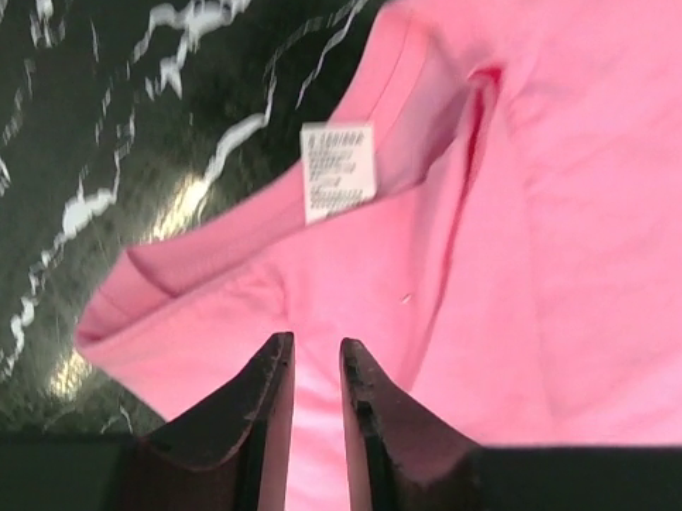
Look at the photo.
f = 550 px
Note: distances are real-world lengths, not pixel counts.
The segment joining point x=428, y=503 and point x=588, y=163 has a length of 9.3 inches.
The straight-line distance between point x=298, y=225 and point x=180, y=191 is 2.1 inches.
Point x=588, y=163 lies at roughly 9.8 inches from the camera.
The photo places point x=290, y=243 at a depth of 9.5 inches.
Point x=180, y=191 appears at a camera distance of 9.4 inches.
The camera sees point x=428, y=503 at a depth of 1.7 inches.
